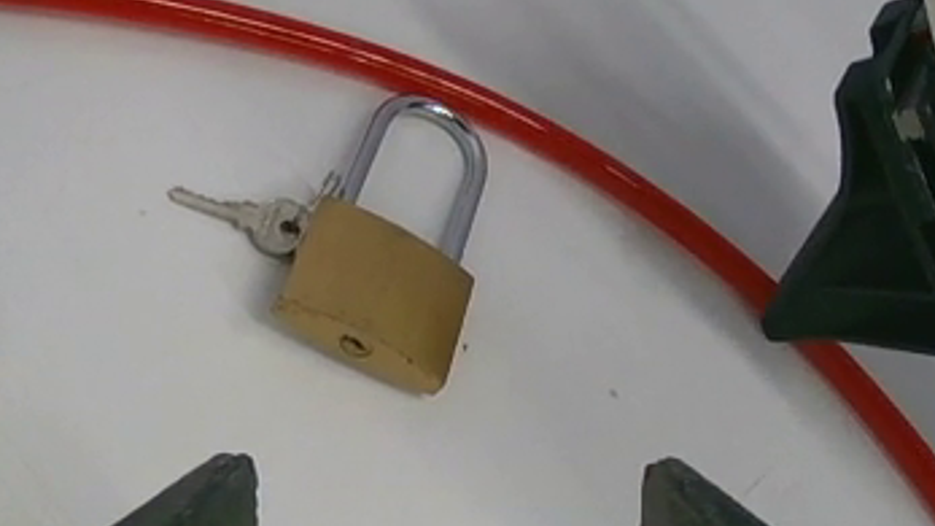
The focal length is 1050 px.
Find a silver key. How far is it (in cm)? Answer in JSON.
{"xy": [276, 225], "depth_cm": 33.0}
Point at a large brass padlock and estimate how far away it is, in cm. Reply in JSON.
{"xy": [375, 295], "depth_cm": 31.6}
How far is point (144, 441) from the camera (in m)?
0.287
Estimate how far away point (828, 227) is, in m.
0.349
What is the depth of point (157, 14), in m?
0.347
